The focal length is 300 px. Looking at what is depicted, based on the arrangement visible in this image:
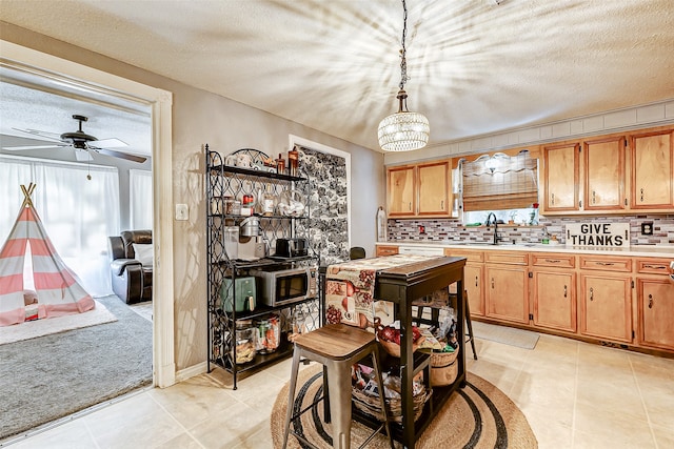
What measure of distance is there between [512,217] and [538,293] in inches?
43.5

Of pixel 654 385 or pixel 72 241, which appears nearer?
pixel 654 385

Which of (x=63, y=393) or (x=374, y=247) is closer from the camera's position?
(x=63, y=393)

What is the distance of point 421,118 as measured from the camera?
1.99 meters

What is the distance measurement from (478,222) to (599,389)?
7.89 feet

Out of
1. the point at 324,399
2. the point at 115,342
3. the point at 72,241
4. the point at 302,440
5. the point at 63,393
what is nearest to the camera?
the point at 302,440

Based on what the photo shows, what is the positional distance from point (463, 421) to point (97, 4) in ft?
10.4

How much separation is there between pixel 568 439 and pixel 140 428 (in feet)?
8.24

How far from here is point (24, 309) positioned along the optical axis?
12.8 ft

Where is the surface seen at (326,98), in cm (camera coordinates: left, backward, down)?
(9, -282, -118)

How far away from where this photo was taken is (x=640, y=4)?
163 centimetres

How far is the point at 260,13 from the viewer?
168 centimetres

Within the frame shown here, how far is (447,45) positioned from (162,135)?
2.15 metres

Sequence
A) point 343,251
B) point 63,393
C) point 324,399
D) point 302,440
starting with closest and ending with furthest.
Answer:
point 302,440, point 324,399, point 63,393, point 343,251

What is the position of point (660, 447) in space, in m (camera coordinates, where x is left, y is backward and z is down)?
(-1.76, -1.64, 1.21)

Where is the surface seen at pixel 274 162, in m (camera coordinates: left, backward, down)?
(0.63, -3.05, -0.63)

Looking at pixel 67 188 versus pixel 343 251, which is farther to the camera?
pixel 67 188

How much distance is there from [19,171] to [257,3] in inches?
213

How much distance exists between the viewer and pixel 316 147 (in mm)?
3717

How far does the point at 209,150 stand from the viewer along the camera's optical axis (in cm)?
255

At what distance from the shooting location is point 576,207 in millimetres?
3412

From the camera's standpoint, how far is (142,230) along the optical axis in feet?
18.4

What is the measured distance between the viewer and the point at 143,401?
212 centimetres
